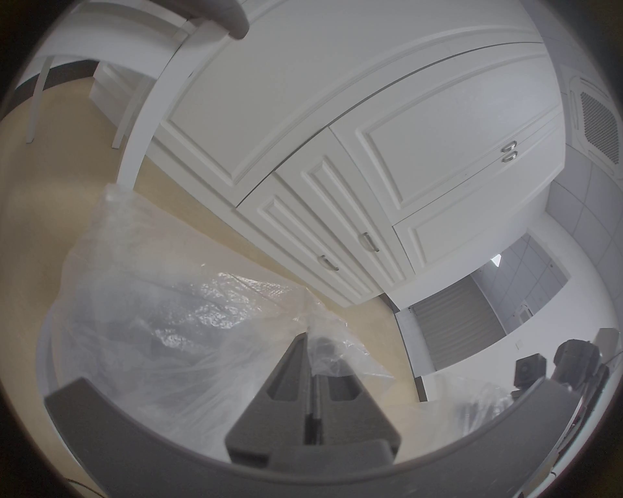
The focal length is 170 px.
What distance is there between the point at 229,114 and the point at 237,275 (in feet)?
1.442

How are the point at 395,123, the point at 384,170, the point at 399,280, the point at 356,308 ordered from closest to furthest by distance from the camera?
the point at 395,123 < the point at 384,170 < the point at 399,280 < the point at 356,308

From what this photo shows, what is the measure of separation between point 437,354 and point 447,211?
646.1cm

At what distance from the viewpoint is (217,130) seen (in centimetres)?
34.4

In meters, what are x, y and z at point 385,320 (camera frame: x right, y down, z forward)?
(0.805, 0.766, 1.653)

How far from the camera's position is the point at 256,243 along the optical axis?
61.3 centimetres

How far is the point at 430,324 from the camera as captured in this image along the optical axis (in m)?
5.015

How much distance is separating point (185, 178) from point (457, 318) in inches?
289.30

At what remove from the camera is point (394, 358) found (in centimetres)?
126.2

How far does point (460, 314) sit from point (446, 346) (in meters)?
1.236

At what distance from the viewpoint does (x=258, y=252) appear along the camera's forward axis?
2.026 ft

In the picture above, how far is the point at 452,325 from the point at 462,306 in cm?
80.6

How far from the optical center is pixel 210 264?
416 mm

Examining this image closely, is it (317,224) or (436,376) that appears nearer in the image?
(317,224)

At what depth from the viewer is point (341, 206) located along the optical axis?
503 millimetres

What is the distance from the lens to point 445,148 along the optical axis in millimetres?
375

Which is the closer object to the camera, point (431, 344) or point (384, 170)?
point (384, 170)

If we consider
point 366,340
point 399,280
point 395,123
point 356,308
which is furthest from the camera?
point 356,308

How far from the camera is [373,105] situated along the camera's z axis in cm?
32.1

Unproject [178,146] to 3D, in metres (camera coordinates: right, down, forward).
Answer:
(-0.376, -0.295, 0.352)

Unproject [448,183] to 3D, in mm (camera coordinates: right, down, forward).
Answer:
(469, -226, 454)

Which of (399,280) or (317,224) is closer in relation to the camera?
(317,224)

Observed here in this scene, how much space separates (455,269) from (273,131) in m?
2.423
